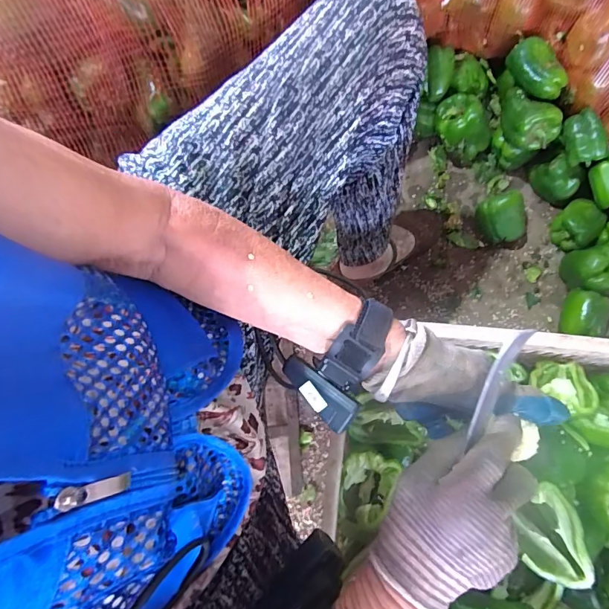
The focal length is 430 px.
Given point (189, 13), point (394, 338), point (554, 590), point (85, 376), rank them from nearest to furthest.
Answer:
point (85, 376) < point (394, 338) < point (554, 590) < point (189, 13)

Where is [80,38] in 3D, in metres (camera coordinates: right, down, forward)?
(-0.240, -0.293, 0.512)

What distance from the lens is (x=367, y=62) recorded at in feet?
1.249

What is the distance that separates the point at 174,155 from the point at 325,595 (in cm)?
37.1

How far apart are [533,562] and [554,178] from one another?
625mm

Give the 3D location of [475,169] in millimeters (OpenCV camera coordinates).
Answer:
(342, -268, 813)

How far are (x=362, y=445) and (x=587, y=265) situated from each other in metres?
0.488

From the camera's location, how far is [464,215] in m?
0.798

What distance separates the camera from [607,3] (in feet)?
2.007

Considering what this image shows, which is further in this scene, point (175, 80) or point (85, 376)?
point (175, 80)

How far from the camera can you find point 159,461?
0.235 meters

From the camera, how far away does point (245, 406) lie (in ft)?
1.128

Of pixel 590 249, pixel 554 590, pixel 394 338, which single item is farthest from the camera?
pixel 590 249

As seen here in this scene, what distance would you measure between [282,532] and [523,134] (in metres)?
0.701

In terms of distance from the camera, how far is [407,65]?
15.75 inches

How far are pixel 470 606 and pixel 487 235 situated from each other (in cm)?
57.2

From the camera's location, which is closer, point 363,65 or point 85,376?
point 85,376

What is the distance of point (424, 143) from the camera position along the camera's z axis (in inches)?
33.34

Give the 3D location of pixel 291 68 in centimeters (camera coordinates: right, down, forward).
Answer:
(-0.8, -20.6, 38.2)

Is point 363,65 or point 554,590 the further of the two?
point 554,590

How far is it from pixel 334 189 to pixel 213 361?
19.1 centimetres

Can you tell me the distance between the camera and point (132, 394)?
0.240 meters

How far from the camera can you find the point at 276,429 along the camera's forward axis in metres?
0.701
